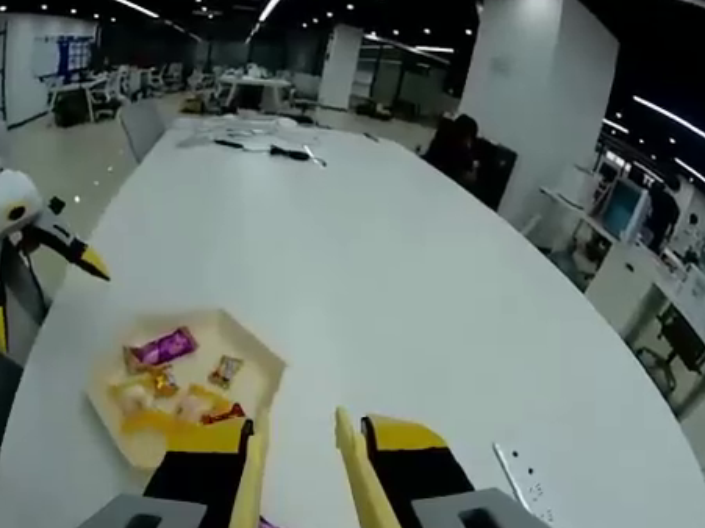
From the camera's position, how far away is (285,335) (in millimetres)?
423

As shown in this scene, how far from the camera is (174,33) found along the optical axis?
14.349ft

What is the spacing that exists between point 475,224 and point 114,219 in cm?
97.4

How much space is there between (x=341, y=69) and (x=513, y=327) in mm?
6101

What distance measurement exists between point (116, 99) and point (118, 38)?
148.9 centimetres

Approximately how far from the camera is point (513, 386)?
1.451ft

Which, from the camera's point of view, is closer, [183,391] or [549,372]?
[183,391]

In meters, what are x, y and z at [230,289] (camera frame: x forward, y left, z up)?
(0.468, 0.181, -0.038)

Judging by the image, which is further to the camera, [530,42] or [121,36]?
[121,36]

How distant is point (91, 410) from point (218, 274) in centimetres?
29.0

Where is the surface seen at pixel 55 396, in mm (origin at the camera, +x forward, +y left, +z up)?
(234, 325, -148)

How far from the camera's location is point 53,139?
124.77 inches

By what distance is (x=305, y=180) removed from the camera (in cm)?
92.5

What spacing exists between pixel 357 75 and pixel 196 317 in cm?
625.9

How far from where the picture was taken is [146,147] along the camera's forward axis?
90.7 centimetres

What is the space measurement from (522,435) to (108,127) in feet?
19.154

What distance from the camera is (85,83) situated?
3.446 m

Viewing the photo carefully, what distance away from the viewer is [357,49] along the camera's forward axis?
17.152 ft

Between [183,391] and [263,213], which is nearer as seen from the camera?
[183,391]

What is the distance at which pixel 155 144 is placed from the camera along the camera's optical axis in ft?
3.197

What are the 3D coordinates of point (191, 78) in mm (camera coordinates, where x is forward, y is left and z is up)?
(4960, 2886, 3540)

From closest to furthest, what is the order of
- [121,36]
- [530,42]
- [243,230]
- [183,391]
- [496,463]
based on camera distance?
[183,391] < [496,463] < [243,230] < [530,42] < [121,36]

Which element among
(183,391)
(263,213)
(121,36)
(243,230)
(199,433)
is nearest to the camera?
(199,433)
